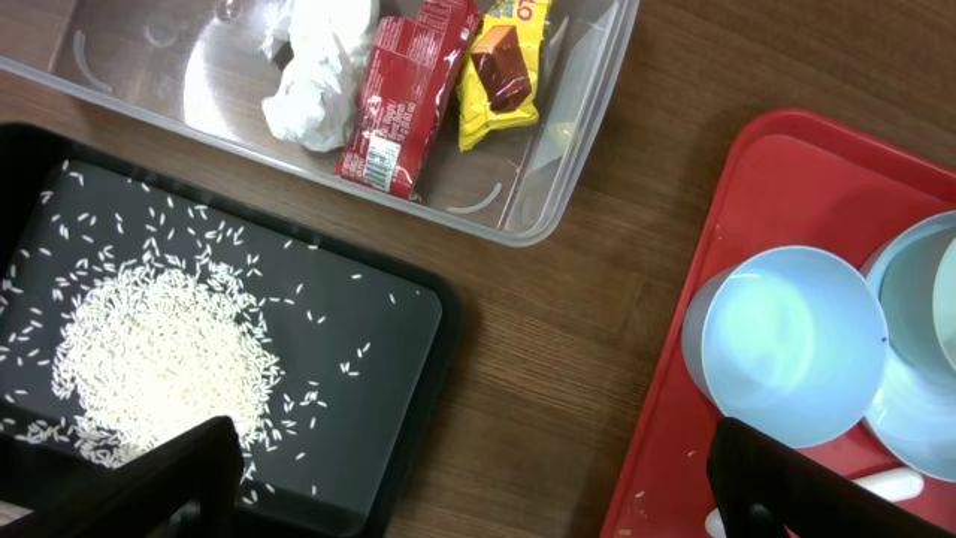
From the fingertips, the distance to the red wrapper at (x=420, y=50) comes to 0.22 m.
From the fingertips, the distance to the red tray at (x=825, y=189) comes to 0.35 m.
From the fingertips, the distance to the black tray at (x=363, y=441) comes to 0.23 m.
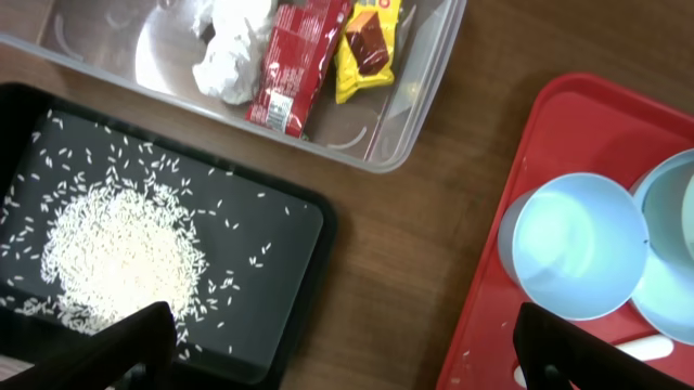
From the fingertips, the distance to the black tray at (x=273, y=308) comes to 0.22 m.
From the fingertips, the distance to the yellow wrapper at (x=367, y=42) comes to 0.23 m.
